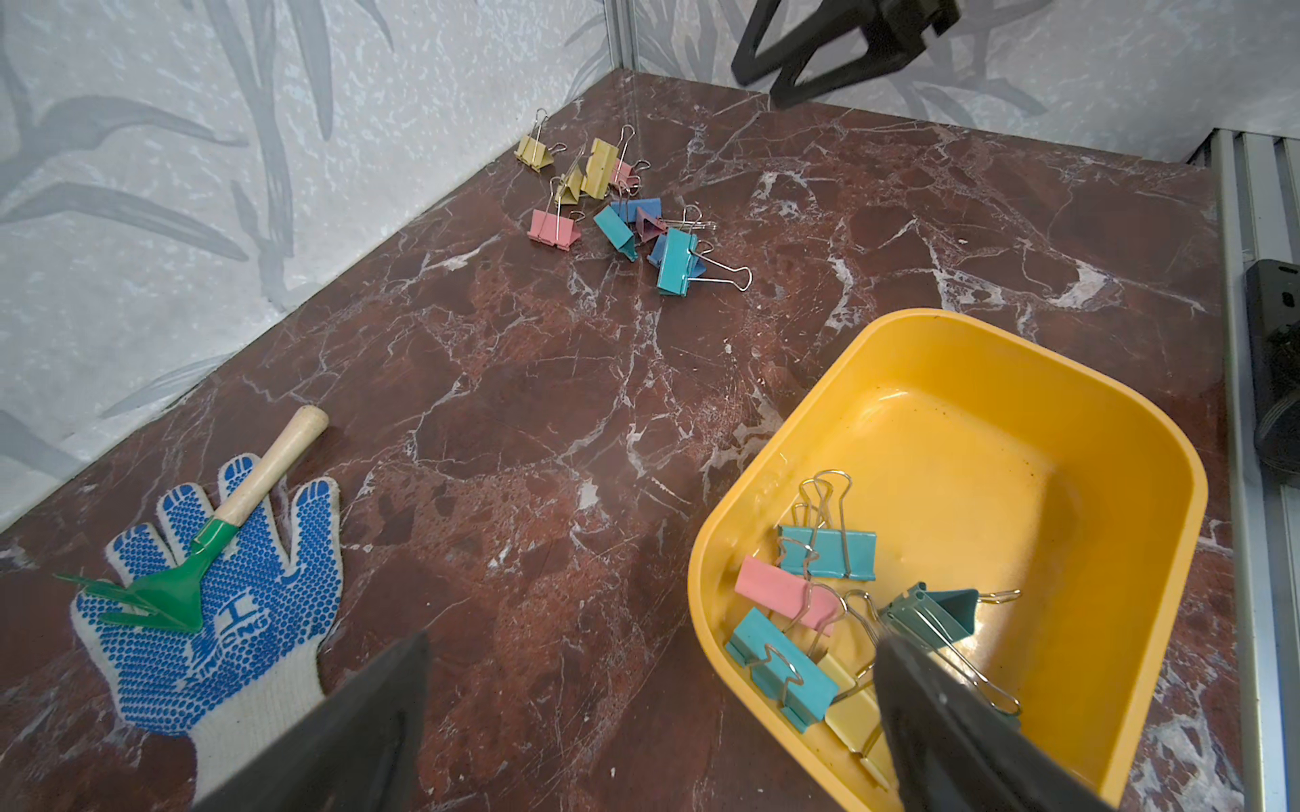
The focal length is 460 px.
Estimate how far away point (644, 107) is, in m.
0.621
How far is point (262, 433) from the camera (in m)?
0.366
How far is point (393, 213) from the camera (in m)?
0.535
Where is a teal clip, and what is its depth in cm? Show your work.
Pixel: (611, 224)
Edge pixels: (601, 211), (637, 258)
Span in the image = √((637 - 601)² + (258 - 211)²) = 59 px
Real span ≈ 5.6 cm
Depth = focal length · real span / span in the image = 460 · 5.6 / 59 = 43.7 cm
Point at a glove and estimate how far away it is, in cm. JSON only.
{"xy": [223, 686], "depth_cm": 25.6}
